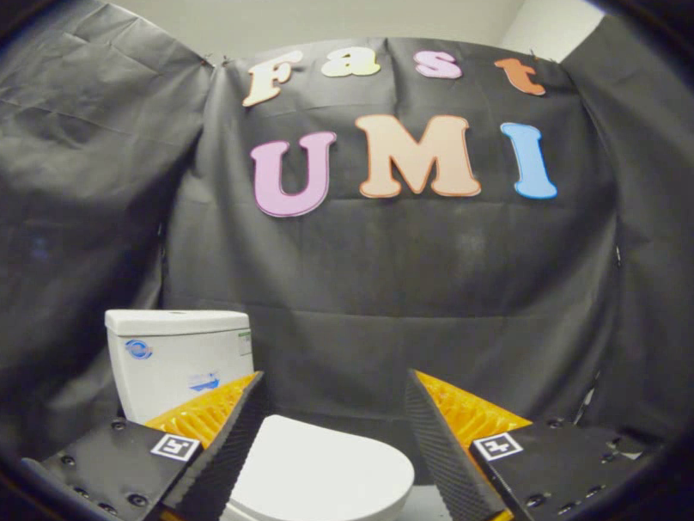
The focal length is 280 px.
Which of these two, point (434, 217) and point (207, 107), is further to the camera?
point (207, 107)

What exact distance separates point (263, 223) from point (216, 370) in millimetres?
521

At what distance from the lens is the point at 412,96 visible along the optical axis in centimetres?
79.3

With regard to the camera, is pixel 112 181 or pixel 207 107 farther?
pixel 207 107

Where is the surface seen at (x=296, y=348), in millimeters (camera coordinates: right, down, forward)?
(-146, 293, 774)

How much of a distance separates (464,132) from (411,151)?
0.653 ft

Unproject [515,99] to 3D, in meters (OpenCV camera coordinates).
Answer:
(0.617, -0.684, 0.723)

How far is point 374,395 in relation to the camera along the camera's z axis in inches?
28.08

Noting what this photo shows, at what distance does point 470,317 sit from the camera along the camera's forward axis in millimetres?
715

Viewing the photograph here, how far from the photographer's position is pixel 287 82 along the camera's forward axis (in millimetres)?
883

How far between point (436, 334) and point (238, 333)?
0.516 m

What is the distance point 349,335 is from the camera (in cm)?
75.6

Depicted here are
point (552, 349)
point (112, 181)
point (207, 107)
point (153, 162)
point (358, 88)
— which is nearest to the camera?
point (112, 181)

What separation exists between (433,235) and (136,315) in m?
0.748

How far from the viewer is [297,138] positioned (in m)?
0.851

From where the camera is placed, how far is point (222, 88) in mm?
912

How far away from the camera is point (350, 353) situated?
0.746 m

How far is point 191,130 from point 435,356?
1.232 meters

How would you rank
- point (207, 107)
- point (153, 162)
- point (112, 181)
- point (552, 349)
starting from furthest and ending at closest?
point (207, 107), point (153, 162), point (552, 349), point (112, 181)

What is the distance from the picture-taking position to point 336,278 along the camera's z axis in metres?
0.790

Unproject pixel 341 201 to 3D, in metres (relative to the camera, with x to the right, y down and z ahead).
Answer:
(-0.016, -0.198, 0.807)

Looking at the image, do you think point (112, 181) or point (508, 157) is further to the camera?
point (508, 157)

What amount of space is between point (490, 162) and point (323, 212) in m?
0.547
